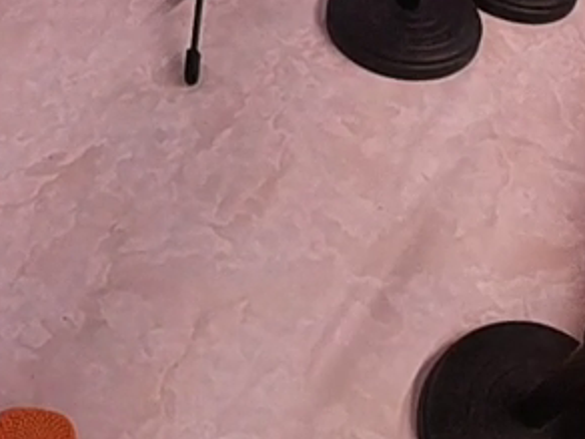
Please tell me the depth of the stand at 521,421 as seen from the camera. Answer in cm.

Its depth is about 32.9 centimeters.

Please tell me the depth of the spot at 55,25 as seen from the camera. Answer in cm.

Its depth is about 49.3 centimeters.

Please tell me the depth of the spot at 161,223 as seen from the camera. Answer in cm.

Its depth is about 40.2 centimeters.

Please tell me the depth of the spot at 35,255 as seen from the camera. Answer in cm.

Its depth is about 38.8 centimeters.

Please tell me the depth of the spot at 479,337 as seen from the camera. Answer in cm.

Its depth is about 35.7 centimeters.

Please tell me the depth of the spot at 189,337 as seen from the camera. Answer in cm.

Its depth is about 36.5 centimeters.

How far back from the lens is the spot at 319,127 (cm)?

44.3 centimeters or so.

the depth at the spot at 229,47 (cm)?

The spot at 229,47 sits about 48.1 centimeters away.

